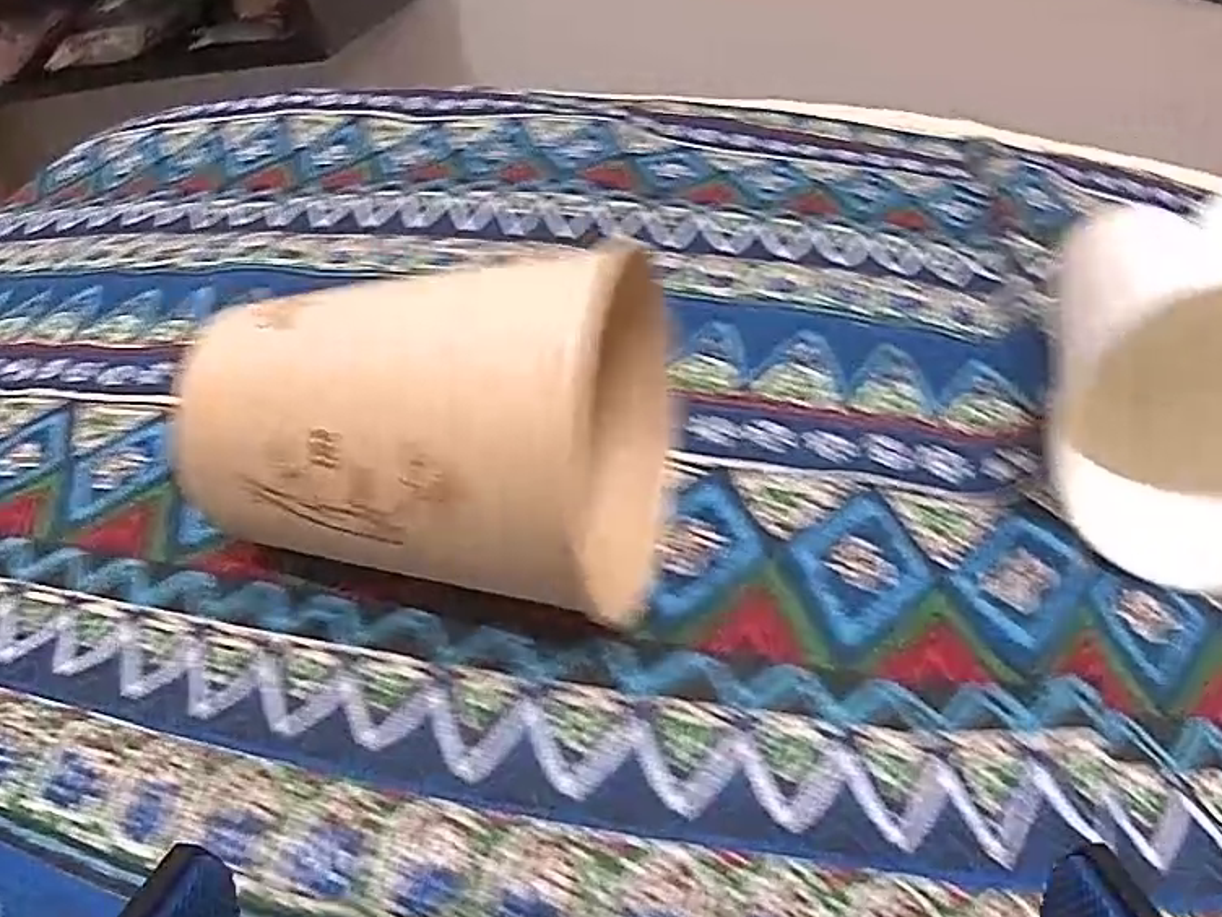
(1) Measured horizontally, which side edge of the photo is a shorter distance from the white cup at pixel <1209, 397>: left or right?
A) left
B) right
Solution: B)
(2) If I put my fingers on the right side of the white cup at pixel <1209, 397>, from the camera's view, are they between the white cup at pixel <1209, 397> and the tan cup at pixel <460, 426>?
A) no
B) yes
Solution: A)
